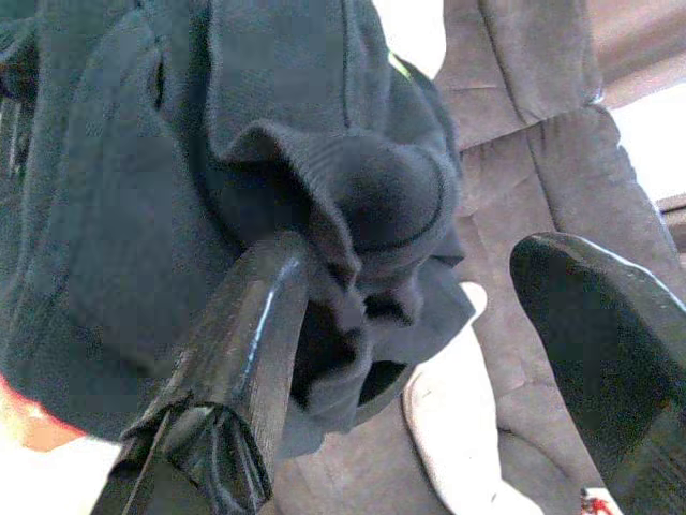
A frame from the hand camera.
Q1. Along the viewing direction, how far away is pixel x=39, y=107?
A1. 8.7 cm

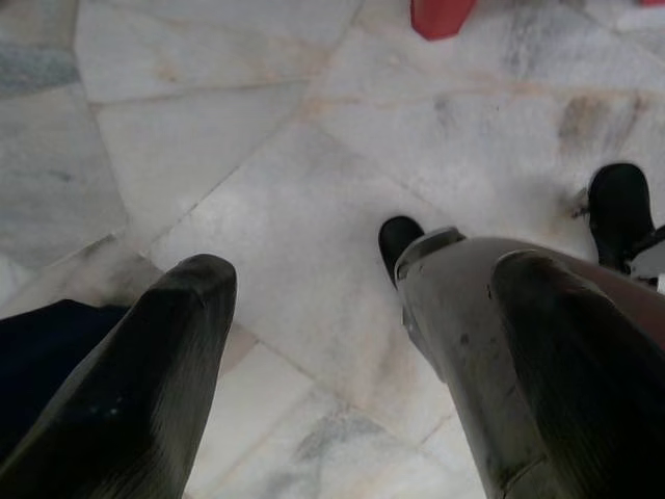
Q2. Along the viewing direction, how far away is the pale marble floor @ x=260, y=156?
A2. 61.0 cm

